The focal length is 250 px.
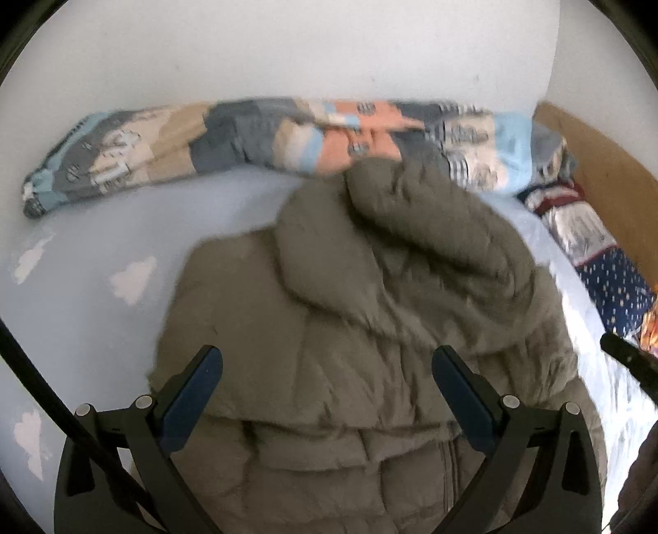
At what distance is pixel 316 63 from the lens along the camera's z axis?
2.231 feet

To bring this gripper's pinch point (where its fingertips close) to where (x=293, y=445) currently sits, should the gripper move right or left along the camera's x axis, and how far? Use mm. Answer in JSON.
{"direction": "left", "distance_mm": 21}

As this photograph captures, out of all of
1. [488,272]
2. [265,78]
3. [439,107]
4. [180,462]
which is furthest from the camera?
[265,78]

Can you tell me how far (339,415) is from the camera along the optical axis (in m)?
0.141

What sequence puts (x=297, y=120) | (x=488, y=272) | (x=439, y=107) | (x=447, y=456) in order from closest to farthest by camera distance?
(x=447, y=456) < (x=488, y=272) < (x=297, y=120) < (x=439, y=107)

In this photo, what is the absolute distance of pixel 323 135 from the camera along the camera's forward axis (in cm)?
46.5

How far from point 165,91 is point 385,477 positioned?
3.929ft

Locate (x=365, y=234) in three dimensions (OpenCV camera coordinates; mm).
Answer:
(35, -36, 221)

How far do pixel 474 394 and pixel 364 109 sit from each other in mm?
662

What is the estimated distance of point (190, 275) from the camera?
20.9cm

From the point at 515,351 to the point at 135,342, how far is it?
39.9 centimetres

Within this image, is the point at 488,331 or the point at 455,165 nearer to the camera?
the point at 488,331

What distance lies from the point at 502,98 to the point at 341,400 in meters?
1.347

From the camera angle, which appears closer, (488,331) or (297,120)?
(488,331)

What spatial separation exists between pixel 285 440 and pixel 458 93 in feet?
4.014

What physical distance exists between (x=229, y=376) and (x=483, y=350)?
0.196 m

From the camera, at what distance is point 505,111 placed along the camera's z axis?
78.9cm

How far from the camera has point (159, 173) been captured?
43.2cm

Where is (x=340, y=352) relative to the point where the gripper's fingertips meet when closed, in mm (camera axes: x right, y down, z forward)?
(10, 17, 35)

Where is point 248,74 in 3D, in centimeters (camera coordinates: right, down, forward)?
(-28.4, -73.3, 67.6)

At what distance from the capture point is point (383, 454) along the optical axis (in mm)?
138

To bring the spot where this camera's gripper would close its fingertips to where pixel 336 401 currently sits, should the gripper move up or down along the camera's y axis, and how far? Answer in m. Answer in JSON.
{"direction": "down", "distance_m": 0.044}

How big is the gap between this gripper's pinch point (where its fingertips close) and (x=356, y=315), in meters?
0.054

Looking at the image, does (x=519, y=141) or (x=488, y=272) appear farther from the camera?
(x=519, y=141)

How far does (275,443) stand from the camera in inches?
5.35

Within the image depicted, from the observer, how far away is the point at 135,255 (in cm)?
30.8

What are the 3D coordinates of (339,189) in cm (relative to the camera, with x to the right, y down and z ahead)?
(1.3, -8.9, 25.4)
